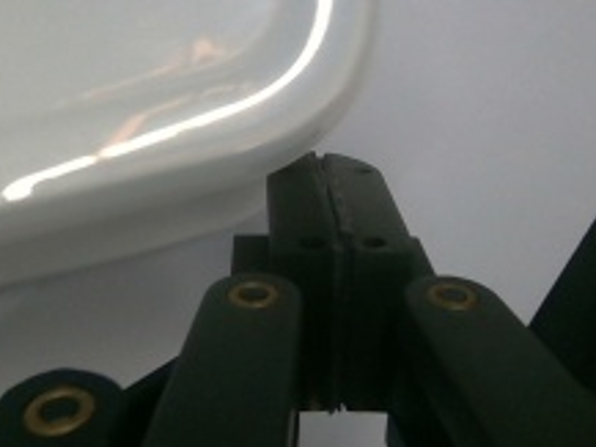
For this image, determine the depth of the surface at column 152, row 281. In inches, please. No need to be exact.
5 in
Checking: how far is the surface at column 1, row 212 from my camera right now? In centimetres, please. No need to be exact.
13 cm
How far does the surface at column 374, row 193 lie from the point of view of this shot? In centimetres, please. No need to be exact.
11 cm
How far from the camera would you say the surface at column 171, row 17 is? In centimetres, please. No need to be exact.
16 cm
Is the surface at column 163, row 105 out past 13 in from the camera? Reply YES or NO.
NO
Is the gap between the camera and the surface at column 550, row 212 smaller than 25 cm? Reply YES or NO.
YES
